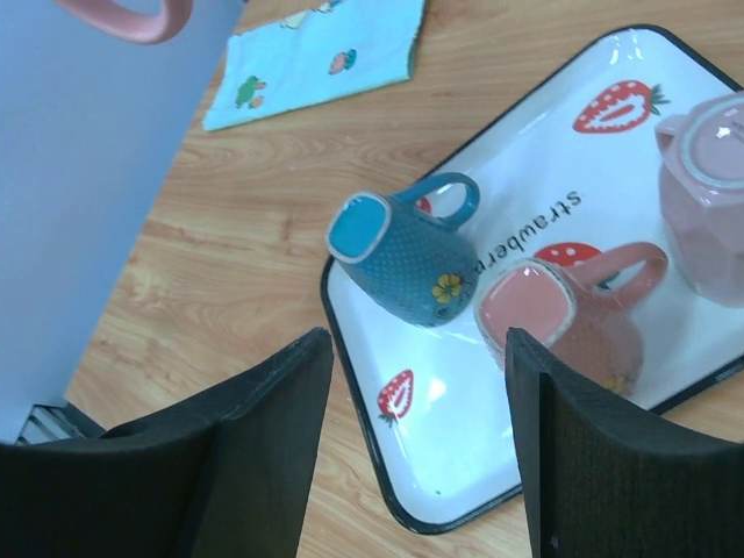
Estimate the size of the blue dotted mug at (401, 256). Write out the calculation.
Actual size ≈ 9.6 cm
Edge pixels: (400, 319), (404, 190)
Size in pixels = √((404 − 400)² + (319 − 190)²) = 129 px
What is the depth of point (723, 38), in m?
0.362
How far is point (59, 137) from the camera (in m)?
0.669
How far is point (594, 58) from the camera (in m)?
0.399
